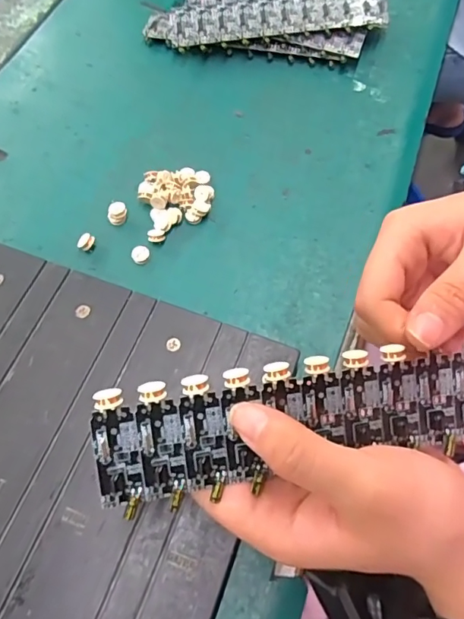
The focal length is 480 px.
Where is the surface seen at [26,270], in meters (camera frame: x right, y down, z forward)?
(-0.113, -0.023, 0.274)

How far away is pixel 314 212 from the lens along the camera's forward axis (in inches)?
11.84

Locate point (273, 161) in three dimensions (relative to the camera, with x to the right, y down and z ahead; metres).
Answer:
(0.029, -0.101, 0.316)

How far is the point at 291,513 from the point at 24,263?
19.4 cm

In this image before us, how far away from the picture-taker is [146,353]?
25.4 cm

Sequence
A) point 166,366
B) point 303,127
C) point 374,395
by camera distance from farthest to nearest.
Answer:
point 303,127 → point 166,366 → point 374,395

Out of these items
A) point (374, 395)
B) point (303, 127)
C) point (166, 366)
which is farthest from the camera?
point (303, 127)

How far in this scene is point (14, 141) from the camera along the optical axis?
1.067 feet

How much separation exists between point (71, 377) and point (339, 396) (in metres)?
0.14

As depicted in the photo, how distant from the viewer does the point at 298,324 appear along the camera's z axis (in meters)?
0.27

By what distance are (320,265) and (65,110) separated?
210mm

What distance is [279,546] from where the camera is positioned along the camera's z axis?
0.596 ft

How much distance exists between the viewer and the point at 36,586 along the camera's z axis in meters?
0.22

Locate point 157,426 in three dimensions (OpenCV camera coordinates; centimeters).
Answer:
(-2.7, 4.2, 18.5)

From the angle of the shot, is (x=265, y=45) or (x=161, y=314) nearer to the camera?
(x=161, y=314)

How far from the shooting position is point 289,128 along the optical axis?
32.6cm

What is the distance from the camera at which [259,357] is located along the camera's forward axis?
0.25 metres

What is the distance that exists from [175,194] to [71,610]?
213mm

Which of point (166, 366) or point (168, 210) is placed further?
point (168, 210)

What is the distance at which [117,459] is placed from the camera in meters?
0.18

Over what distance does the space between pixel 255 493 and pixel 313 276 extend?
0.448 feet

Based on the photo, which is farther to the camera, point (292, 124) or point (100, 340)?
point (292, 124)

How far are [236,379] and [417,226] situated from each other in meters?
0.10
